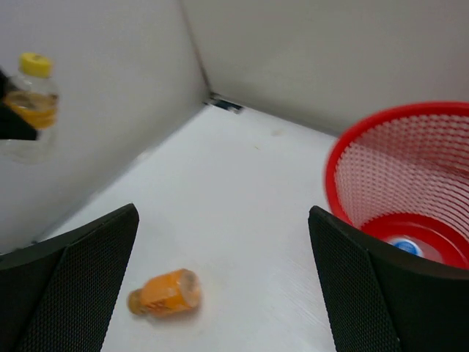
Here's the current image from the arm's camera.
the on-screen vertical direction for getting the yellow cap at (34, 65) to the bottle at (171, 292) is down
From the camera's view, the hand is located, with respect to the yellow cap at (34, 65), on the right.
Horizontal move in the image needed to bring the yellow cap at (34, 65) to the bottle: right.
